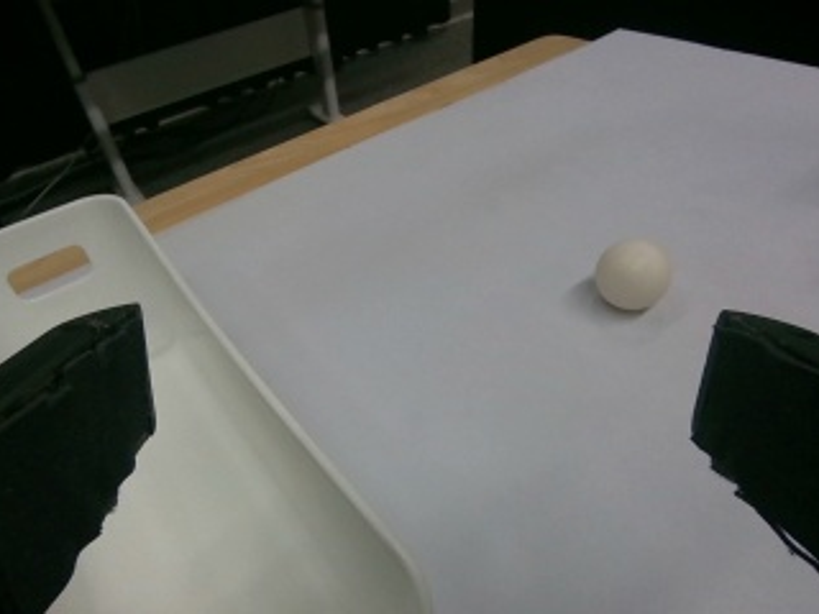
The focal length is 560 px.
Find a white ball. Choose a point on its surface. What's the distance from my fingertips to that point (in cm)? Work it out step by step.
Where the fingertips would meet: at (418, 344), depth ≈ 11.4 cm
White ball: at (633, 275), depth ≈ 30.0 cm
Ahead = object depth - fingertip depth = 30.0 - 11.4 = 18.6 cm
Right of the fingertips ≈ 13.2 cm
Down from the fingertips ≈ -2.5 cm
Total distance = sqrt(ahead^2 + right^2 + down^2) = sqrt(18.6^2 + 13.2^2 + (-2.5)^2) = 22.9 cm
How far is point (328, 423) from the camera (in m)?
0.285
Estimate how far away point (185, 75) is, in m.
1.729
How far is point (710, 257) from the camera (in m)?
0.349
